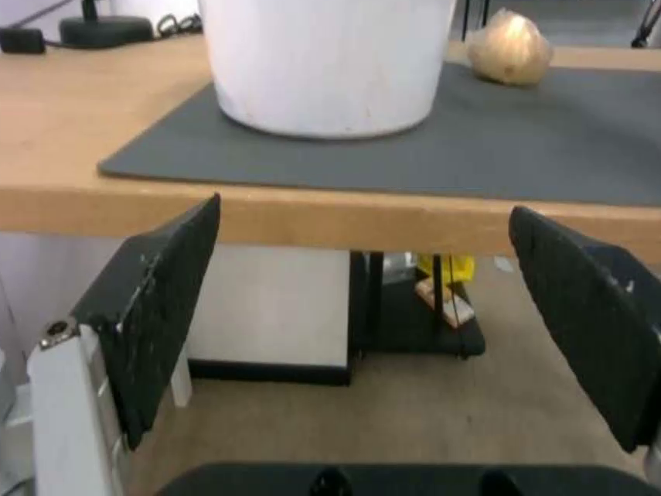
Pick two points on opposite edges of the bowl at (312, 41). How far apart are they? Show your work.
Actual size ≈ 19.1 cm
Opposite edges: (206, 39), (447, 45)
Size in pixels = √((447 - 206)² + (45 - 39)²) = 241 px
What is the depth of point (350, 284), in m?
1.058
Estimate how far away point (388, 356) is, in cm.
122.5
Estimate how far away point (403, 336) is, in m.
1.209
